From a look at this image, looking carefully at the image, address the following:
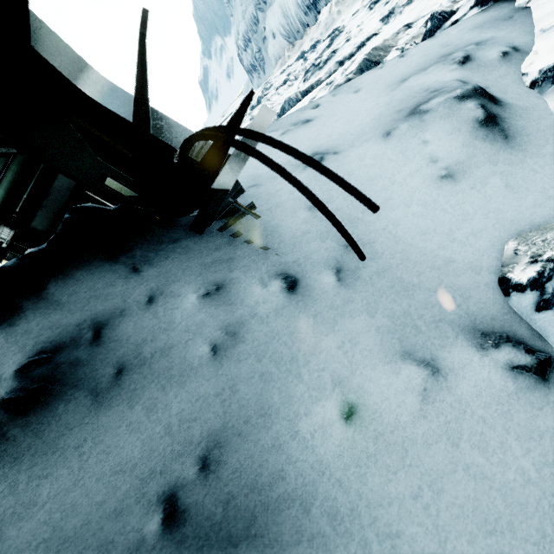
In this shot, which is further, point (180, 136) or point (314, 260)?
point (314, 260)

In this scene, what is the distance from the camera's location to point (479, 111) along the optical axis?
1.50 meters

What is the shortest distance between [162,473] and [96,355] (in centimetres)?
53

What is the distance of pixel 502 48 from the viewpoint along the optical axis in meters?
1.91

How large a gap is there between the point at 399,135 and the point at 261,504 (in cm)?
190

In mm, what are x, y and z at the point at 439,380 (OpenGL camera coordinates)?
(531, -338, -906)

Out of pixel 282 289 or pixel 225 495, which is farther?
pixel 282 289

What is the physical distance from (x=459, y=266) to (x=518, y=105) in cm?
119

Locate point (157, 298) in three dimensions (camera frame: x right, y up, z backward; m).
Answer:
(-0.54, -0.10, -1.25)

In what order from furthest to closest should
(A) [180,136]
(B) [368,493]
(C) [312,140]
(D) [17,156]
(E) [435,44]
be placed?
(D) [17,156], (E) [435,44], (C) [312,140], (A) [180,136], (B) [368,493]

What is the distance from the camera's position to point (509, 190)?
1.31m

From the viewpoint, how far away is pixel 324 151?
73.6 inches

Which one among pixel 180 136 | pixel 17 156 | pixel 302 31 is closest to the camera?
pixel 180 136

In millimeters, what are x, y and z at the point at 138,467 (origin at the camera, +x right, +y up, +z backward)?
(-439, -607, -881)

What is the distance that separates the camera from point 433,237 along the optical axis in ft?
4.21

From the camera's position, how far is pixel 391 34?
4.41m

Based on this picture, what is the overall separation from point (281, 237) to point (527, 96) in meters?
1.70

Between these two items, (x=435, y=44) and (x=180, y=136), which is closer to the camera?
(x=180, y=136)

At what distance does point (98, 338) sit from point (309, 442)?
0.92 metres

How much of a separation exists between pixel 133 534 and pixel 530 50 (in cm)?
324

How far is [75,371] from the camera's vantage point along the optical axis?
1.06 metres

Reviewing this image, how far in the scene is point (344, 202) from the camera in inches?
60.6

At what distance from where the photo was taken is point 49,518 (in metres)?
0.82
